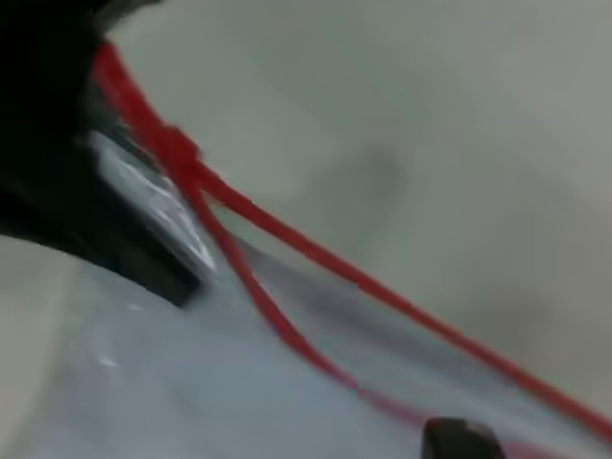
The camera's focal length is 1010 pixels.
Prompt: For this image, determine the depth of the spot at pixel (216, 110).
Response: Approximately 46cm.

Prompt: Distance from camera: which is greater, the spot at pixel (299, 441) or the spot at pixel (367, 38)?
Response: My answer is the spot at pixel (367, 38).

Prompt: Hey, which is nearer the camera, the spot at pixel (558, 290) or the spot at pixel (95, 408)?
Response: The spot at pixel (558, 290) is closest.

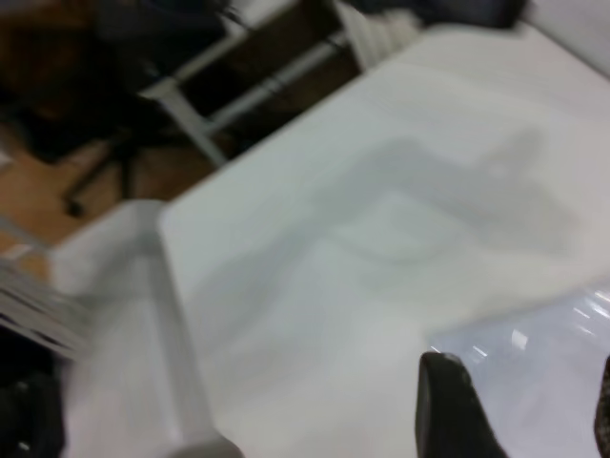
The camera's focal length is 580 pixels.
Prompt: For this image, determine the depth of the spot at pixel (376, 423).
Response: Approximately 59cm.

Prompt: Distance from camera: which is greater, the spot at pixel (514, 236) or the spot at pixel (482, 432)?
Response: My answer is the spot at pixel (514, 236).

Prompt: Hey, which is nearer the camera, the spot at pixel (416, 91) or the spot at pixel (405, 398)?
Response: The spot at pixel (405, 398) is closest.

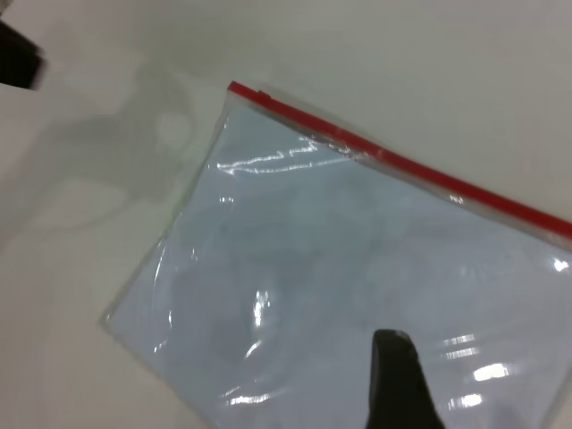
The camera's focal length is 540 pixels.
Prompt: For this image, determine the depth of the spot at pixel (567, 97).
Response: Approximately 36cm.

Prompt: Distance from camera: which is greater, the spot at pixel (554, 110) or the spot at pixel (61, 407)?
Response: My answer is the spot at pixel (61, 407).

